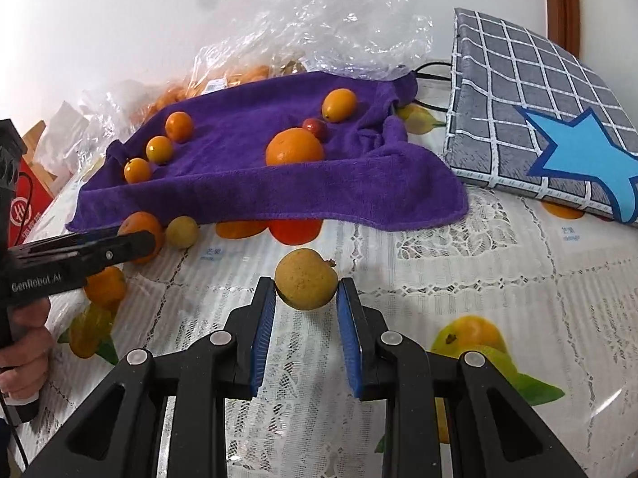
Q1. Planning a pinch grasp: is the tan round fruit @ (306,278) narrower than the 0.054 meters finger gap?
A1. yes

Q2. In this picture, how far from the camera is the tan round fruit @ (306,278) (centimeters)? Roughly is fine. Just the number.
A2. 11

